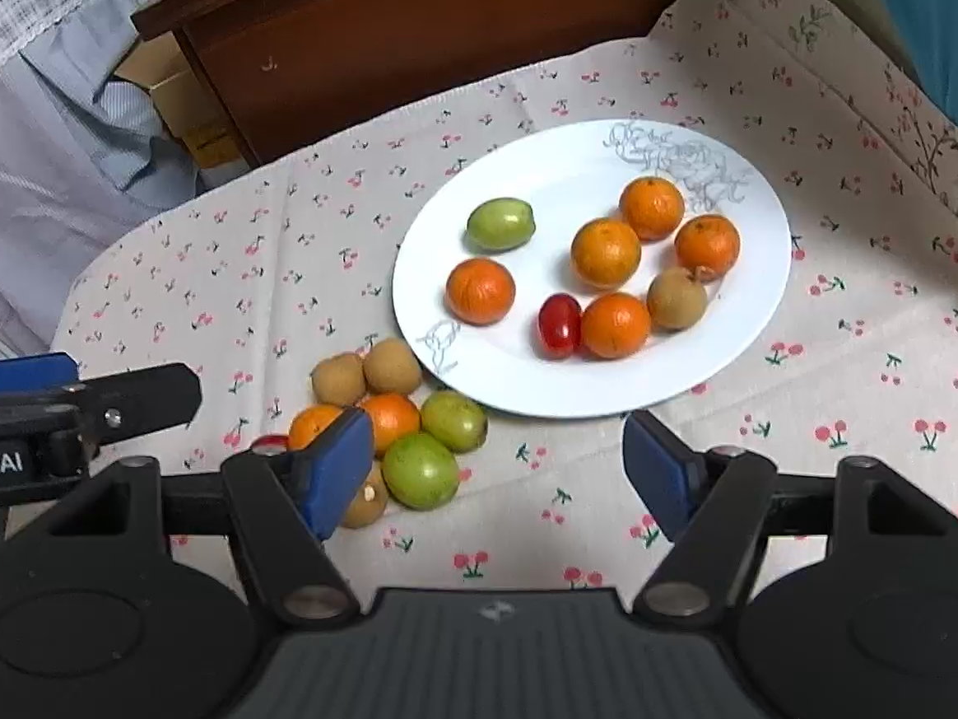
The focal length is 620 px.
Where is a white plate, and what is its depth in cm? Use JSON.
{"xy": [723, 320], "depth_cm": 25.6}
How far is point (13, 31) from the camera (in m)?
0.48
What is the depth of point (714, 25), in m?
0.39
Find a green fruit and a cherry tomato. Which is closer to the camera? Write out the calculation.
Green fruit: at (499, 224), depth ≈ 32.0 cm
Cherry tomato: at (559, 326), depth ≈ 26.8 cm
Compare the depths: 26.8 < 32.0
Answer: cherry tomato
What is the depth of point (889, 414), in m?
0.21
